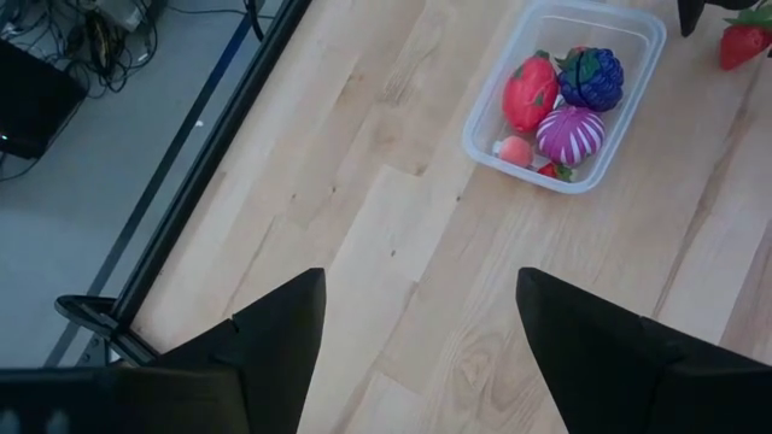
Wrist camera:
gripper aperture needed for the red fruit @ 532,89? Answer in m. Number only.
Answer: 0.058
